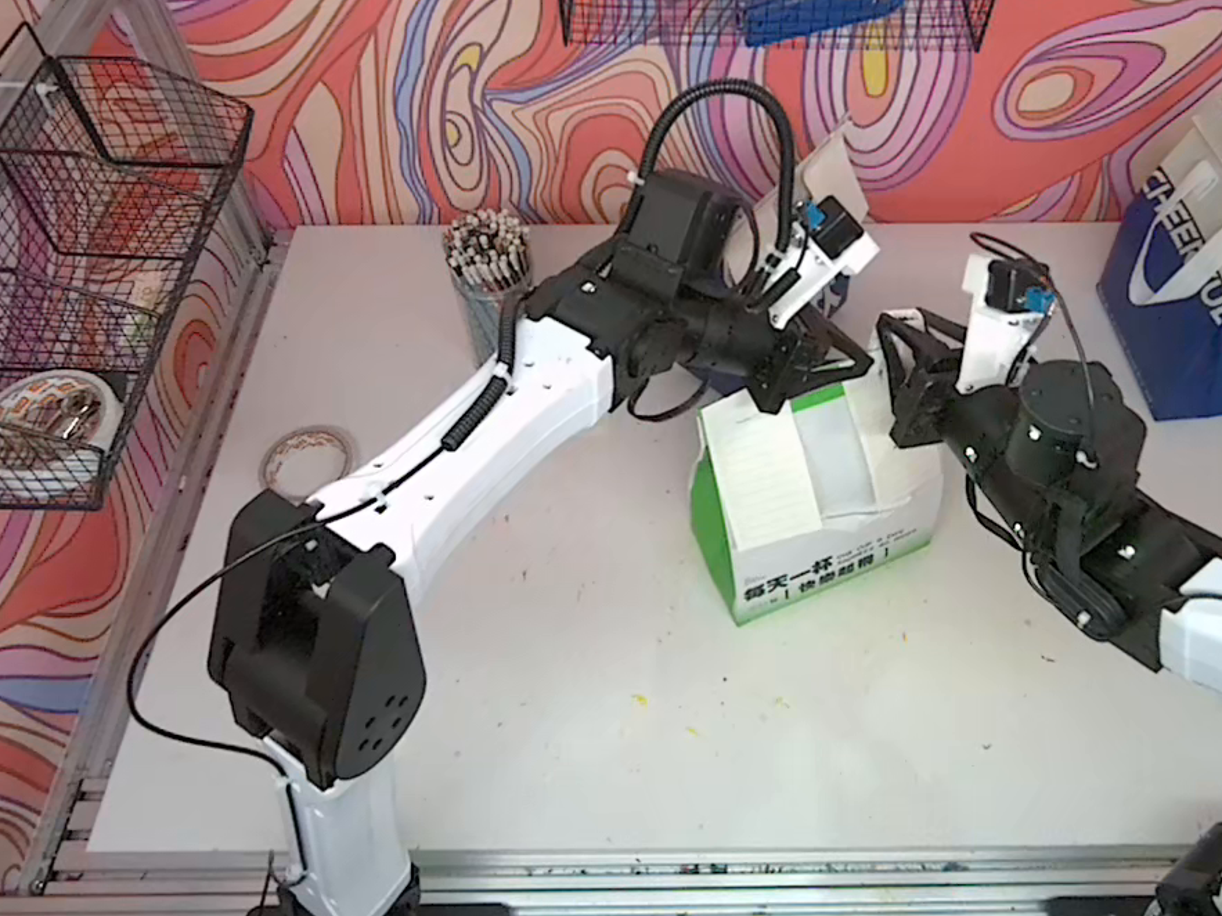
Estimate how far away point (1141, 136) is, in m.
1.167
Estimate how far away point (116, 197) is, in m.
0.992
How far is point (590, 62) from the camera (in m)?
1.093
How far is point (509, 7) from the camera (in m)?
1.041
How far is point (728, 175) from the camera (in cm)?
121.5
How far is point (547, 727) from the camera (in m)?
0.866
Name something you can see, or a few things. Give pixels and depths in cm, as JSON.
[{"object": "dark blue paper bag", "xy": [1200, 276], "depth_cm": 94.4}, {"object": "clear cup of pencils", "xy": [486, 253], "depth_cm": 95.6}]
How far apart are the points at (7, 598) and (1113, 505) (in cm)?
85.1
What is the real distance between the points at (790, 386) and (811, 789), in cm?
35.6
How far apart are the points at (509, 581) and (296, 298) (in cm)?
47.2
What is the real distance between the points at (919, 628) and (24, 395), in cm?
74.3
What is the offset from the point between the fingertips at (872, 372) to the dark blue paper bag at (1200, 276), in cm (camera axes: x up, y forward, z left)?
8.3, 17.7, -33.6
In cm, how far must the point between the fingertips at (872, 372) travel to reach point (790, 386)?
7.6
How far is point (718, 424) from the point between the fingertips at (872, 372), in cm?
12.3
